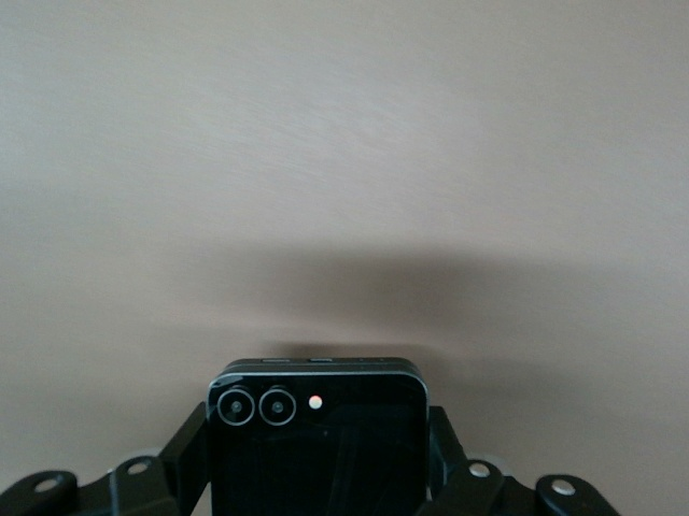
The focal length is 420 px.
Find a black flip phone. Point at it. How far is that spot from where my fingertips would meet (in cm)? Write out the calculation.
Where the fingertips would meet: pixel (321, 420), depth ~ 16.4 cm
Black flip phone: pixel (314, 435), depth ~ 13.1 cm
Forward = object depth - fingertip depth = 13.1 - 16.4 = -3.3 cm
Right of the fingertips ~ 0.0 cm
Down from the fingertips ~ -0.7 cm
Total distance = sqrt(forward**2 + right**2 + down**2) = sqrt((-3.3)**2 + 0.0**2 + (-0.7)**2) = 3.4 cm
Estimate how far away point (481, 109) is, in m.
0.176
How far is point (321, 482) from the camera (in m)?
0.132
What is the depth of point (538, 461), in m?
0.197
